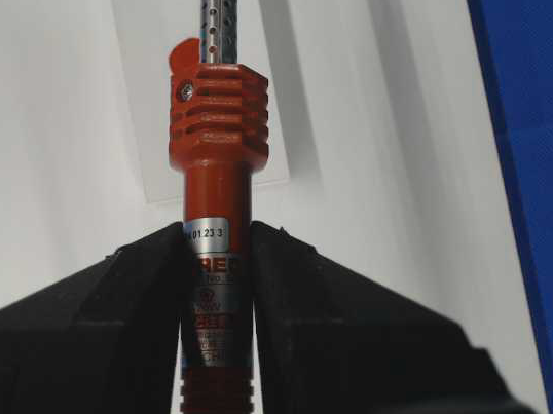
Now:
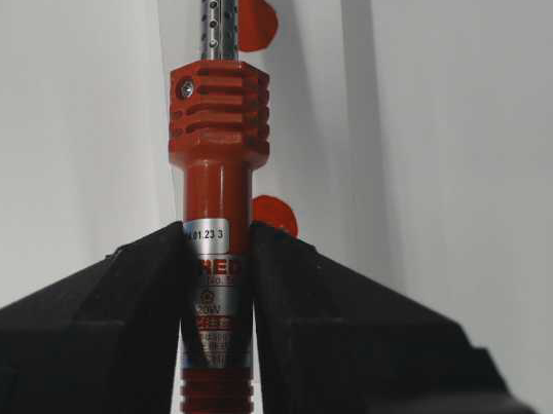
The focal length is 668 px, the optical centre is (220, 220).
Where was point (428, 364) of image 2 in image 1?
on the gripper
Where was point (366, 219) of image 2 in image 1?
[286, 72]
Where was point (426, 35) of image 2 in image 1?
out of view
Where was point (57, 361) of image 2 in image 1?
on the gripper
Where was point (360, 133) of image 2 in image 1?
[274, 3]
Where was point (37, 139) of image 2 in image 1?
[17, 35]
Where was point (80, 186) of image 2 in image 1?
[53, 69]
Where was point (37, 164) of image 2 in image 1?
[18, 56]
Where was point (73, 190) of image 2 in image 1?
[48, 73]
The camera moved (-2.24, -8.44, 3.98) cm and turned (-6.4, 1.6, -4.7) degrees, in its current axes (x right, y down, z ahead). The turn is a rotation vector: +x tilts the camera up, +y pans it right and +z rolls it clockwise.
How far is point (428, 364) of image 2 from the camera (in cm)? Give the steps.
In image 1: it moves with the camera, so can't triangulate
Depth ≈ 7.4 cm
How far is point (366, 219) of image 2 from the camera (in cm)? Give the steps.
In image 1: (286, 72)
Lens distortion: small
Without the rotation = (286, 72) rotated by (6.4, -1.6, 4.7) degrees = (284, -3)
Shift in y = -3 - 219 = -222 px
Pixels from centre = -3 - 220 = -223 px
Depth = (focal length * move down - pixels from centre * move ahead) / shift = (668 * (-8.44) - (-223) * 3.98) / (-222) = (-5637.92 - (-887.54)) / (-222) = -4750.38 / (-222) = 21.4 cm
